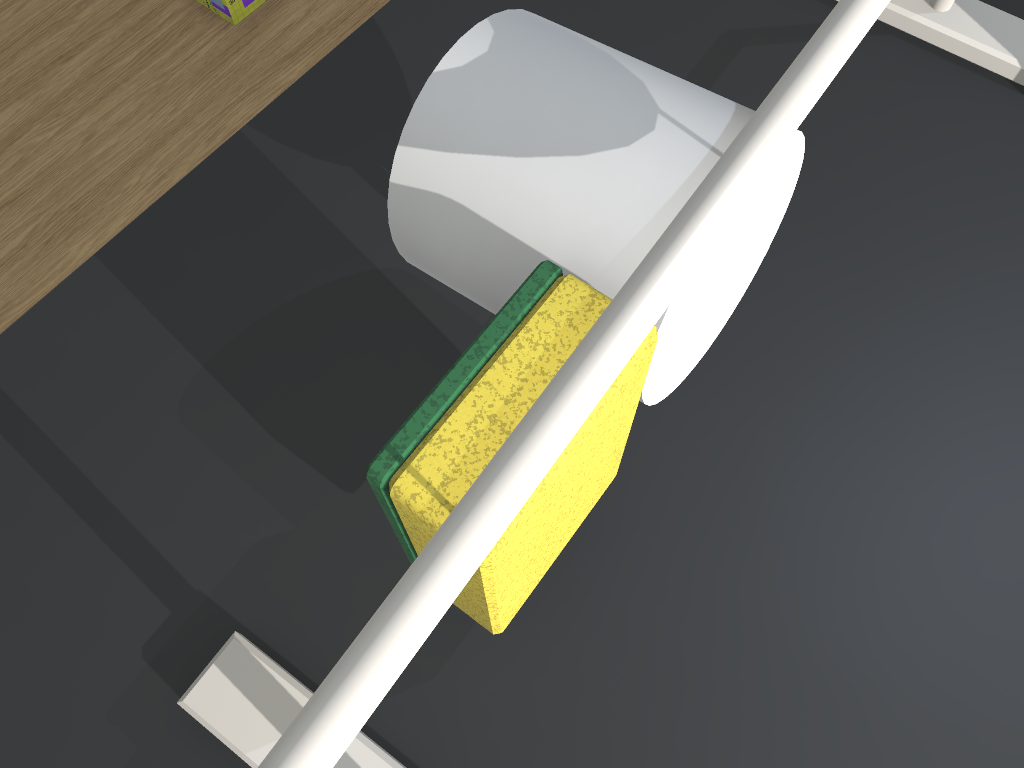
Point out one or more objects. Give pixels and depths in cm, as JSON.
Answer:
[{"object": "mug", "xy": [574, 177], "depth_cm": 22.4}]

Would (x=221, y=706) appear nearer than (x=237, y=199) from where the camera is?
Yes

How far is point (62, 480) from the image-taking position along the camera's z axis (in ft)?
1.143

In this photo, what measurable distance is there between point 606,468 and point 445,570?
12.3 cm

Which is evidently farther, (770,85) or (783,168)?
(770,85)

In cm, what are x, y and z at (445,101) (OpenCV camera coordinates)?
(-1.8, -7.8, 23.9)

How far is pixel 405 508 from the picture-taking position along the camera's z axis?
0.647 feet

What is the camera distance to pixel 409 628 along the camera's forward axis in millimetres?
154

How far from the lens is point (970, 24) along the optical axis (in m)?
0.426

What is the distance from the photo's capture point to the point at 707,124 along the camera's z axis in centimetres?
22.4

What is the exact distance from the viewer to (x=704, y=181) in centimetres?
19.5

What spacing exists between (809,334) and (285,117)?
0.268m

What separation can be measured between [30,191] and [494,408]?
151.0cm

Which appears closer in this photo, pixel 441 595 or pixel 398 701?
pixel 441 595

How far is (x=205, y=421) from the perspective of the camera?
358 millimetres

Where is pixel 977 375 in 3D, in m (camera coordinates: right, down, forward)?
(0.194, -0.004, 0.361)

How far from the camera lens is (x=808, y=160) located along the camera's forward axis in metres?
0.408

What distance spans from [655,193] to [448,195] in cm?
6.0
